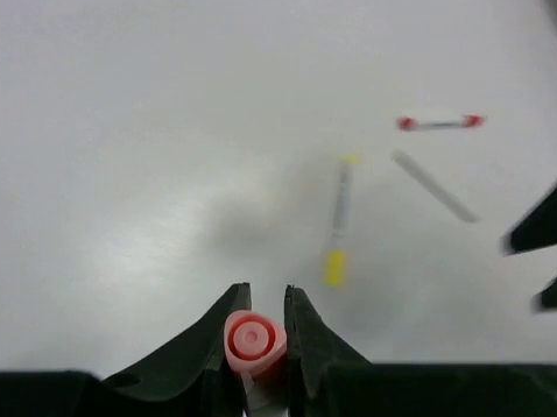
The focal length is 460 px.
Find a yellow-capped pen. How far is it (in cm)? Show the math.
Pixel: (336, 255)
Edges: (333, 287), (347, 156)
Size in pixels = sqrt((347 - 333)^2 + (287 - 156)^2) = 132 px
Actual size: about 12.3 cm
Depth = focal length * actual size / size in pixels = 460 * 12.3 / 132 = 42.9 cm
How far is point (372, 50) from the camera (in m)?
0.463
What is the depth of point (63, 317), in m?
0.295
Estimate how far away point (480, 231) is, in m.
0.495
